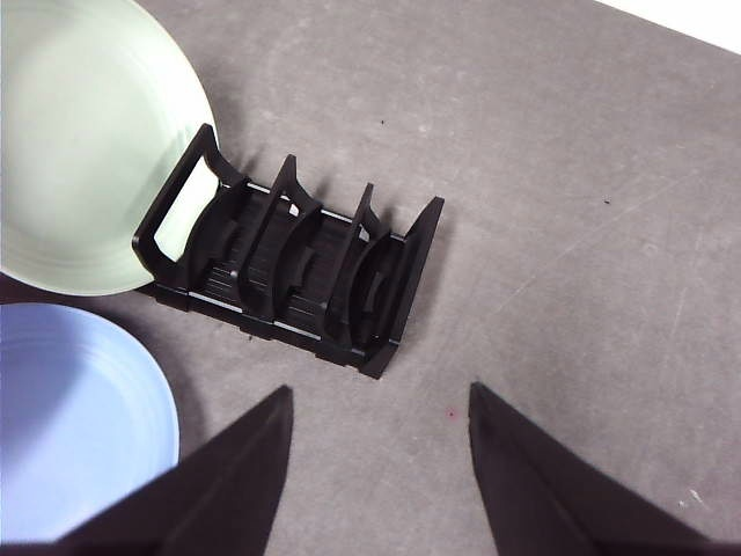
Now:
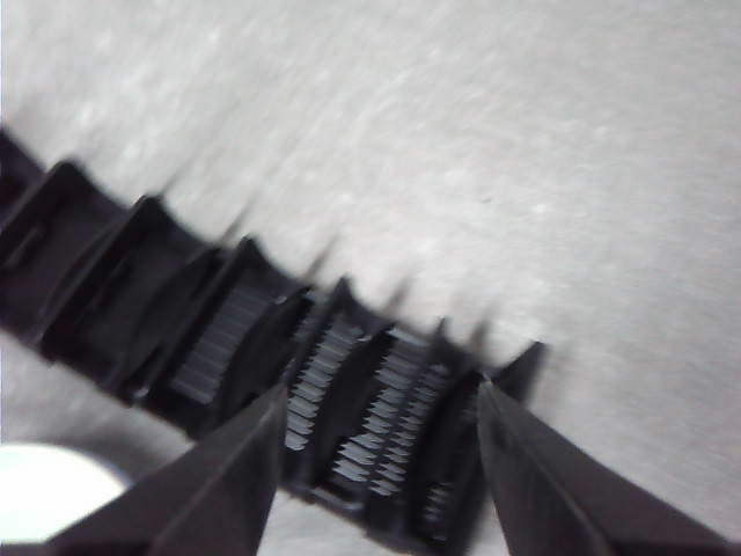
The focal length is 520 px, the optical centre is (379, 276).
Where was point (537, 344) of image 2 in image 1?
[435, 199]
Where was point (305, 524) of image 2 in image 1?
[265, 356]
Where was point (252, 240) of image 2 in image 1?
[211, 127]
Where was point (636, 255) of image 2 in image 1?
[490, 161]
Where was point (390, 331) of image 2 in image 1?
[322, 210]
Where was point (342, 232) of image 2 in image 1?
[268, 142]
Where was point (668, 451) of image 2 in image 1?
[518, 286]
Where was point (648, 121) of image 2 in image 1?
[494, 69]
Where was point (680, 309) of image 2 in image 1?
[521, 197]
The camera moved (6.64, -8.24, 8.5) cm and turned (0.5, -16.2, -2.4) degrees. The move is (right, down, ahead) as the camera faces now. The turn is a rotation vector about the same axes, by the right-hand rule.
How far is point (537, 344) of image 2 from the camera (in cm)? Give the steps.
Same point in image 1: (435, 199)
Lens distortion: small
Corrected for the turn = (435, 199) rotated by (-0.5, 16.2, 2.4) degrees = (596, 204)
Shift in y = 204 − 344 = -140 px
Pixels from centre = 204 − 276 = -72 px
Depth = (focal length × move down − pixels from centre × move ahead) / shift = (520 × (-8.24) − (-72) × 8.5) / (-140) = (-4284.8 − (-612)) / (-140) = -3672.8 / (-140) = 26.2 cm
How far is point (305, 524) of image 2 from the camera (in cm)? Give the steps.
Same point in image 1: (265, 356)
Lens distortion: small
Corrected for the turn = (265, 356) rotated by (-0.5, 16.2, 2.4) degrees = (410, 357)
Shift in y = 357 − 524 = -167 px
Pixels from centre = 357 − 276 = 81 px
Depth = (focal length × move down − pixels from centre × move ahead) / shift = (520 × (-8.24) − 81 × 8.5) / (-167) = (-4284.8 − 688.5) / (-167) = -4973.3 / (-167) = 29.8 cm
